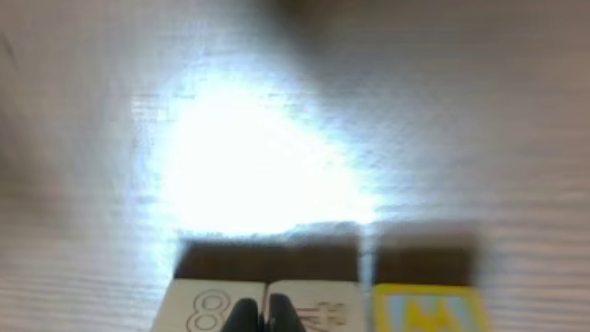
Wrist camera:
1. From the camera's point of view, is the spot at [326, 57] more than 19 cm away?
no
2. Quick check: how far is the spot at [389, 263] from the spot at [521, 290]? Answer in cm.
3.9 cm
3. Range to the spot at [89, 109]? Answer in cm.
13.9 cm
